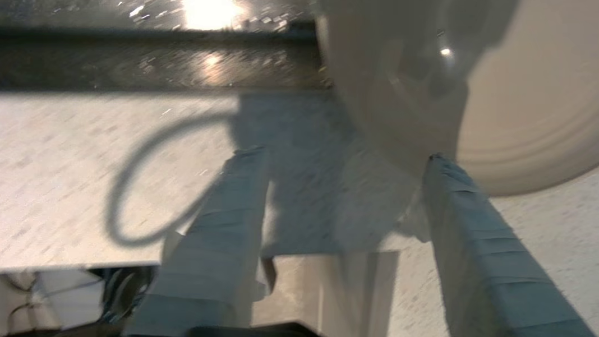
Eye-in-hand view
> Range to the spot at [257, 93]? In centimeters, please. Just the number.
18.5
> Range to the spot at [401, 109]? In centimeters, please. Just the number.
18.9
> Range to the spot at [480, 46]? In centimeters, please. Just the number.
18.9
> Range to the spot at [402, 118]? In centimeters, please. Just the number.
18.9
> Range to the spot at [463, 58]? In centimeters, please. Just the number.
19.1
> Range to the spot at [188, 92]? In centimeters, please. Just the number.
18.3
